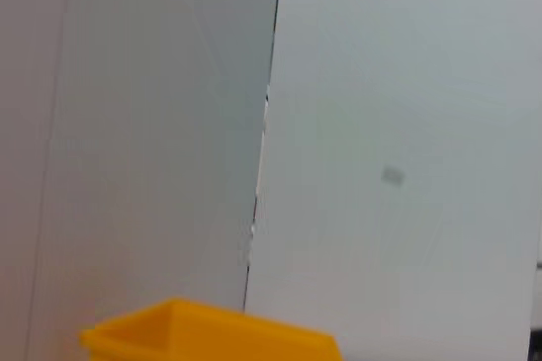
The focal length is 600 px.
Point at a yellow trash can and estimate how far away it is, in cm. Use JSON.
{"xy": [213, 336], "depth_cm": 61.2}
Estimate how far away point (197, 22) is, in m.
0.712
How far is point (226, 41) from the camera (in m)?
0.778
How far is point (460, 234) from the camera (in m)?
0.826
